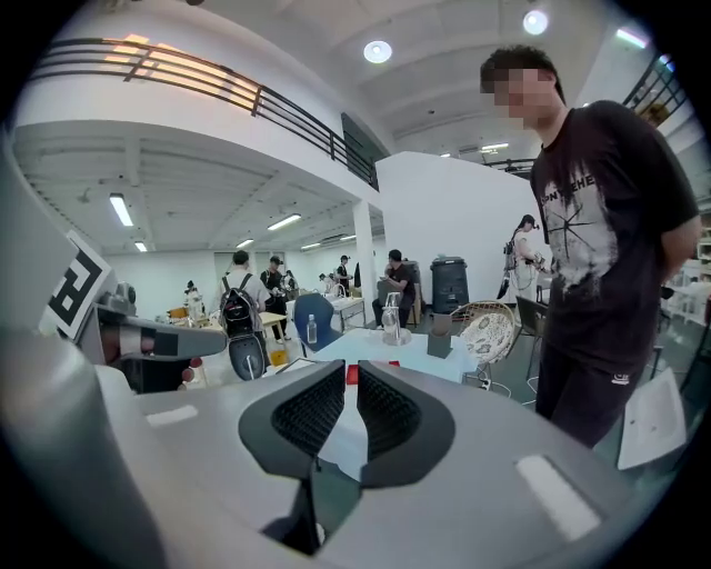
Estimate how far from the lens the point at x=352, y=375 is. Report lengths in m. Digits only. 0.56
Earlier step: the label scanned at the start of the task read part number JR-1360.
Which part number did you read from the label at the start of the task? The part number on the label was JR-1360.
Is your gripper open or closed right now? It is open.
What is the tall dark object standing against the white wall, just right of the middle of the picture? It looks like a large black bin with a lid.
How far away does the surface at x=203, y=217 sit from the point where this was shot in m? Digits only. 2.82
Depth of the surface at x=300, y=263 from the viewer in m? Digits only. 5.97
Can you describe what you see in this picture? A gripper points toward a pale table in a bright, white-walled room with a balcony railing, where a person in a dark T-shirt stands on the right and several other people are busy in the background.
